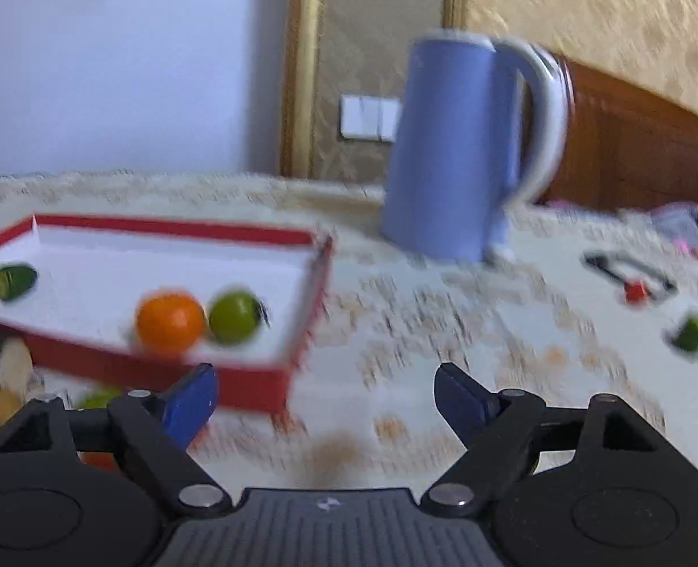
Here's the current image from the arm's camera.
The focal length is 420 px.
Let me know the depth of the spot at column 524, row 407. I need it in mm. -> It's about 87 mm away.
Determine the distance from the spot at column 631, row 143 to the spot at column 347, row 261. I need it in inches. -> 43.1 in
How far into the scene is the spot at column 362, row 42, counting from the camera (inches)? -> It's 32.6 in away.
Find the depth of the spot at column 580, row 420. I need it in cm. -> About 8.2 cm from the camera.
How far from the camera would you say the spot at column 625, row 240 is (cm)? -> 58.6 cm.
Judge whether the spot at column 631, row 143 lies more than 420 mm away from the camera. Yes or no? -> yes
